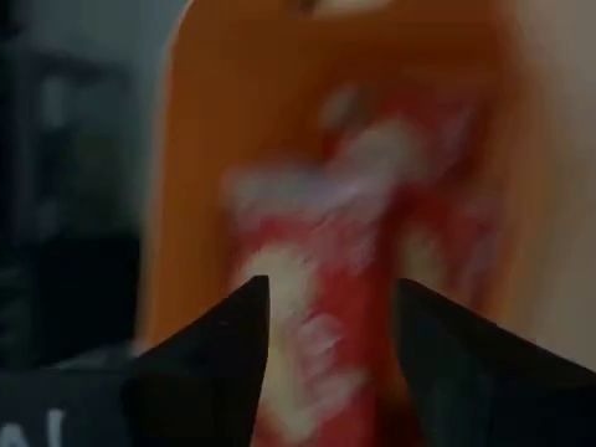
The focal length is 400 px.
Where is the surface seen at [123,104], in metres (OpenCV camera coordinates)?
(-1.035, -0.704, 2.386)

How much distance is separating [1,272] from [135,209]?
0.764m

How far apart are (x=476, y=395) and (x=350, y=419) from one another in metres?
0.138

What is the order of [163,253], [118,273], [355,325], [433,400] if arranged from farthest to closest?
[118,273] > [163,253] > [355,325] > [433,400]

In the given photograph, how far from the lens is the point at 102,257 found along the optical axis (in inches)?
80.77

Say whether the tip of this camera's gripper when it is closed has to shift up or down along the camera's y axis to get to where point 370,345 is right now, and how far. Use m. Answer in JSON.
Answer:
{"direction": "down", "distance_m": 0.036}

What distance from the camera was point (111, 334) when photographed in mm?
2051

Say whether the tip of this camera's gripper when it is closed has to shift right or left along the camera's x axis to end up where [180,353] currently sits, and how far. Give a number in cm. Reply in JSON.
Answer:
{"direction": "left", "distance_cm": 3.0}

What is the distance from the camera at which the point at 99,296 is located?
202.4cm

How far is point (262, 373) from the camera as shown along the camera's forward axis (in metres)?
0.094

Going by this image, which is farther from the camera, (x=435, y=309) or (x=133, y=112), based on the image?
(x=133, y=112)

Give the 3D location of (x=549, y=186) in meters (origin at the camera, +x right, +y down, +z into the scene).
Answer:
(0.123, -0.018, 0.194)

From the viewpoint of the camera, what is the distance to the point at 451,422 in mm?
73

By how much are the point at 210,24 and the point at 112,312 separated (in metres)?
2.132

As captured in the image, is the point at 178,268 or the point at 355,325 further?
the point at 178,268

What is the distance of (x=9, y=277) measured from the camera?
2176 mm

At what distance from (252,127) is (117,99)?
2516mm

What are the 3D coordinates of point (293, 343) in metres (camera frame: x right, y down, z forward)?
(-0.002, 0.061, 0.205)

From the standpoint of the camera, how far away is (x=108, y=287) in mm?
2054

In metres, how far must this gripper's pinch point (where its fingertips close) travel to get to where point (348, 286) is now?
0.076

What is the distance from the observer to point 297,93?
0.833ft

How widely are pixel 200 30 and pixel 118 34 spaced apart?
2.628 meters

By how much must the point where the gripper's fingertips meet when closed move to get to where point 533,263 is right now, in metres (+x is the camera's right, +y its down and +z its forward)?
(0.108, 0.000, 0.091)

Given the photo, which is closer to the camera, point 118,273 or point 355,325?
point 355,325

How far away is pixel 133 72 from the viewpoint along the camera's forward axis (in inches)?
90.07

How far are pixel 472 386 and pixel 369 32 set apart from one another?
0.192 m

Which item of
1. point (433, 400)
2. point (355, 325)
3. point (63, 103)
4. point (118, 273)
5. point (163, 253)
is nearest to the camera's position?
point (433, 400)
